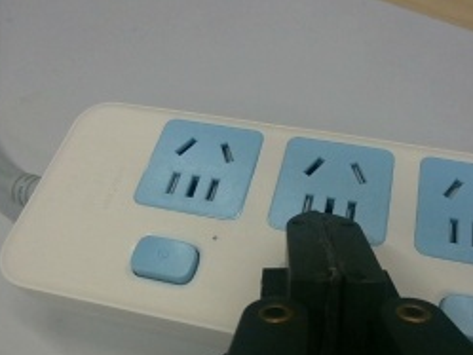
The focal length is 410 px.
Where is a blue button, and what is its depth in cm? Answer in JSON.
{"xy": [164, 257], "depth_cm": 11.4}
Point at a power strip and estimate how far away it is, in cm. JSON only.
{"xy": [147, 236], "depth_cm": 11.7}
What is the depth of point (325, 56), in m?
0.20
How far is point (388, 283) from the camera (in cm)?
7.9
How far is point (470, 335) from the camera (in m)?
0.10
